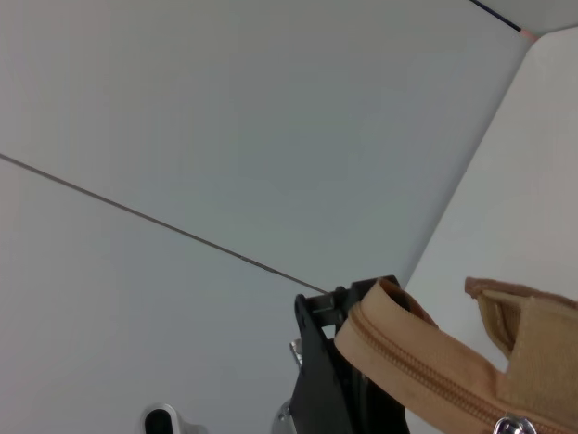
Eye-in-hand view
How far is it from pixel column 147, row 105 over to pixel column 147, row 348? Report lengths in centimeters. 28.3 centimeters
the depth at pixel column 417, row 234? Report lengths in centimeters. 72.2 centimeters
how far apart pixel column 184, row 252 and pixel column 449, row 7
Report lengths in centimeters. 43.1 centimeters
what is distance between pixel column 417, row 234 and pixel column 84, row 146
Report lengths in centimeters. 41.3 centimeters
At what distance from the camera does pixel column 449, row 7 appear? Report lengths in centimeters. 67.7 centimeters
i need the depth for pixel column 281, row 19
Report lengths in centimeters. 64.4 centimeters
